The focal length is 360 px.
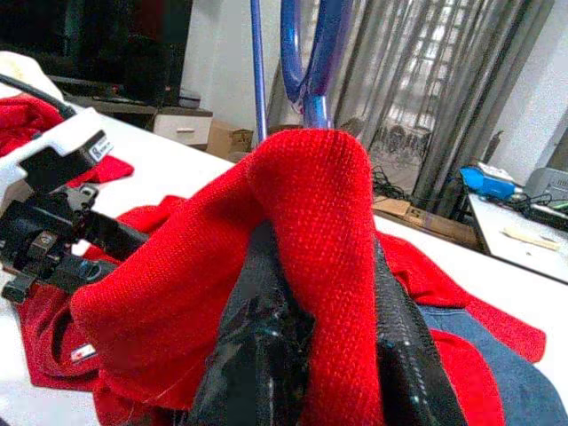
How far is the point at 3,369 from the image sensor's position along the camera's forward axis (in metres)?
0.243

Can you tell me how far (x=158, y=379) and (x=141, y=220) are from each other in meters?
0.214

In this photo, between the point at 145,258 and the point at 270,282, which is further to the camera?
the point at 145,258

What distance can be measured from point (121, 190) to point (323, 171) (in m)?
0.606

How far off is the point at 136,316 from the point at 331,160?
0.279 feet

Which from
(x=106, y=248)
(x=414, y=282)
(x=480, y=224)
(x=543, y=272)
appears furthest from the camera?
(x=480, y=224)

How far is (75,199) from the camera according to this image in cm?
25.4

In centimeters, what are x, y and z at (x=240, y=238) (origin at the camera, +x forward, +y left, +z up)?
(9.6, 1.2, -0.7)

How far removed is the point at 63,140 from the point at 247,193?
6.17 inches

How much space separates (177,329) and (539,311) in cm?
60.9

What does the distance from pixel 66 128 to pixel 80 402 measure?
0.175 m

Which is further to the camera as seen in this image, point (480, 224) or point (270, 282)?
point (480, 224)

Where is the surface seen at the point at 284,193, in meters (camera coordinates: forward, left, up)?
(0.064, 0.000, 0.003)

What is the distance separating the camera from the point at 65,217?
235 mm

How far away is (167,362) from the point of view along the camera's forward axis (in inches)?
5.23

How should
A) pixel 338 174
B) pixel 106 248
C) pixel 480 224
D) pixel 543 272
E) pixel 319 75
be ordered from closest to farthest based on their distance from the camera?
1. pixel 338 174
2. pixel 319 75
3. pixel 106 248
4. pixel 543 272
5. pixel 480 224

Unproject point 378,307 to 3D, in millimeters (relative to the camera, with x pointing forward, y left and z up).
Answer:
(63, -17, -17)

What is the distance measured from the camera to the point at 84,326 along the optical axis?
0.116 m

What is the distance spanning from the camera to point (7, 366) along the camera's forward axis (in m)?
0.246

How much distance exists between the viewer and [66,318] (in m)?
0.248

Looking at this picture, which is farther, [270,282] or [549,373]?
[549,373]

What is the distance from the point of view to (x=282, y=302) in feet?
0.192

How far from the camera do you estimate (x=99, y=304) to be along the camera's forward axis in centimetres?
11.1
